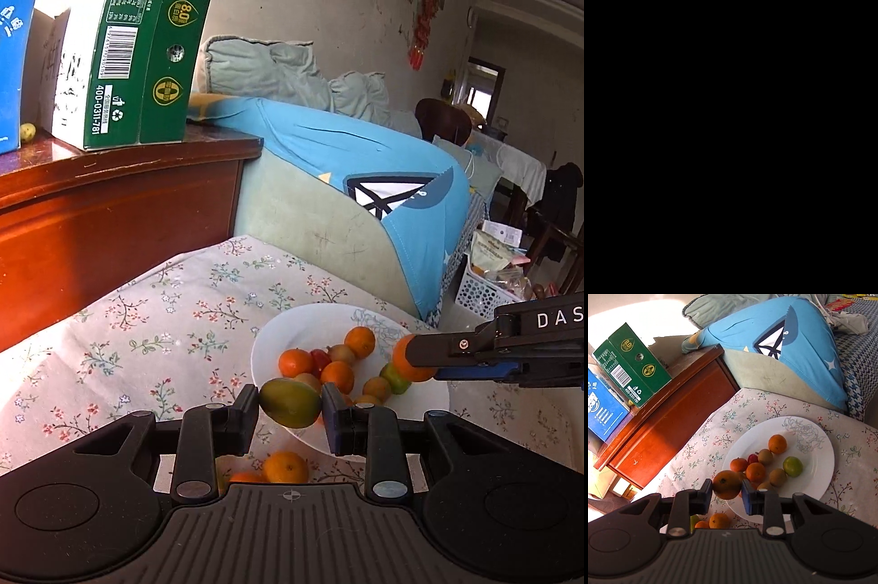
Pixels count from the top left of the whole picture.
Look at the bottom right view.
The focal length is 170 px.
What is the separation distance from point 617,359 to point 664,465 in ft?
1.074

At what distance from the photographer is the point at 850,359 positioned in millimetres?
298

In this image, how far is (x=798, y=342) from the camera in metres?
0.221

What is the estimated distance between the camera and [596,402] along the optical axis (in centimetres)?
36.5

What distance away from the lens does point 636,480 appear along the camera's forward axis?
1.419 ft

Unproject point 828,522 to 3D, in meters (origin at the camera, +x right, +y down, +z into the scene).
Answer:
(0.042, 0.035, 0.056)

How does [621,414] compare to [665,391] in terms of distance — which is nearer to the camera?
[665,391]

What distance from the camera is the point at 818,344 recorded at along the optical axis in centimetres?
20.4

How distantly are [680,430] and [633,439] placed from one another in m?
0.137

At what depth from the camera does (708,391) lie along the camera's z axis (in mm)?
464

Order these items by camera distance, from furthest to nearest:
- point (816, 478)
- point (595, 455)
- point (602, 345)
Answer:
1. point (595, 455)
2. point (602, 345)
3. point (816, 478)

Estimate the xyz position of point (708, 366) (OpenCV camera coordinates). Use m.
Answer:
(-0.066, -0.203, 0.431)

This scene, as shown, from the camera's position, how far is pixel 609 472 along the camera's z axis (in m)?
0.437

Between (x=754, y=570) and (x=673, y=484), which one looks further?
(x=673, y=484)

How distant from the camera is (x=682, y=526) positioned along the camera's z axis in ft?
0.194

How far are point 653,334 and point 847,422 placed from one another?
82.5cm

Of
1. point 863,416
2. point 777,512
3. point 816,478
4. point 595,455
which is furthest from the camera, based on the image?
point 595,455

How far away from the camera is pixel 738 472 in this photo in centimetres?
27.8

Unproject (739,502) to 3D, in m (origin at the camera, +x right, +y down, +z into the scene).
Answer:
(0.012, 0.103, 0.257)

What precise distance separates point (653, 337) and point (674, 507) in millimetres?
823

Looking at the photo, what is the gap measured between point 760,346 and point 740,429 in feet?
0.631

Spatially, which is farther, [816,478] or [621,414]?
[621,414]

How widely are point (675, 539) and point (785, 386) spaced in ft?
1.184
